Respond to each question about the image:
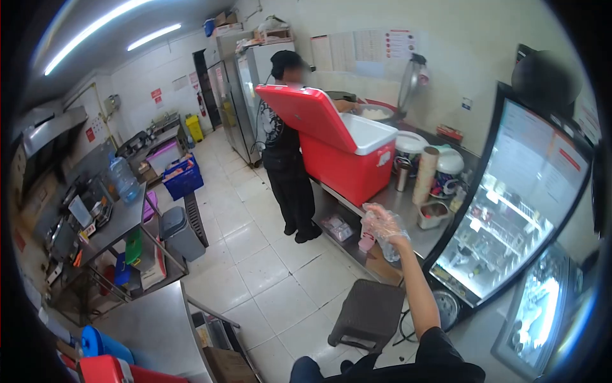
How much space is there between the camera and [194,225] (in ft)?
6.866

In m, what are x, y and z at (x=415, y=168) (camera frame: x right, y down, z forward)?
(0.663, -0.127, 1.086)

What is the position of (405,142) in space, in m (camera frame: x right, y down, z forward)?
(0.584, -0.278, 1.048)

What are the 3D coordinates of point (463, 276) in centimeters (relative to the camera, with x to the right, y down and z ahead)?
(112.8, 63.4, 97.8)

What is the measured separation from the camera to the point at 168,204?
7.934ft

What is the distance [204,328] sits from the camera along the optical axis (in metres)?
0.888

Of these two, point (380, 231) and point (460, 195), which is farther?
point (460, 195)

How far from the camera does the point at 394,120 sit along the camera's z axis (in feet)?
3.825

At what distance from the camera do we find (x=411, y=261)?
1.247 ft

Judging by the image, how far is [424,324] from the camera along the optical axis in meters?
0.289

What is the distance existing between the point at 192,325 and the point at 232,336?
58.2 centimetres

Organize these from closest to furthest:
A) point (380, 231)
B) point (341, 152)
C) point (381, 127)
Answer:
point (380, 231) → point (341, 152) → point (381, 127)

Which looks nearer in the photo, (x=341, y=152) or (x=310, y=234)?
(x=341, y=152)

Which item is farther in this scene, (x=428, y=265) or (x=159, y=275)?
(x=159, y=275)

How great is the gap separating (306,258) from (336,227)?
15.43 inches

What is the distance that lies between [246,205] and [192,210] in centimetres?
85.3

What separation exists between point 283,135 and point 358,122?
436 millimetres

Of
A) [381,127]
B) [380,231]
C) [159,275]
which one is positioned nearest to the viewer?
[380,231]

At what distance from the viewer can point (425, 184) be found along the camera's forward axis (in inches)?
33.57

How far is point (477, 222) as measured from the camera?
28.84 inches

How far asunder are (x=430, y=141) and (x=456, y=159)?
0.400 m

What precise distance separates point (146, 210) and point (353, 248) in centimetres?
245.3

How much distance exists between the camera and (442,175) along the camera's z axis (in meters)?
0.875
